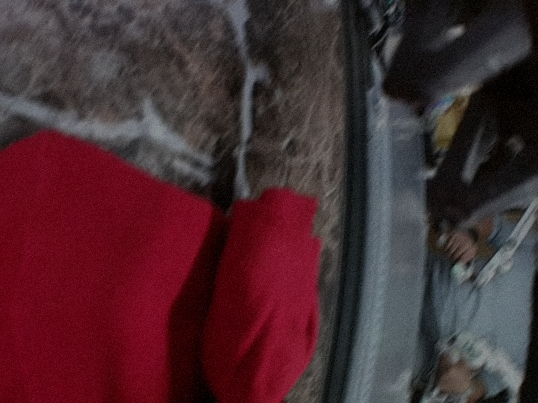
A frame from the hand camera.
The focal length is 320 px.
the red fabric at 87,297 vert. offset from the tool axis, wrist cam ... Up by 2 inches.
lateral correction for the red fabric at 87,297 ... Left.
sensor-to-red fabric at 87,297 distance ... 2 inches.
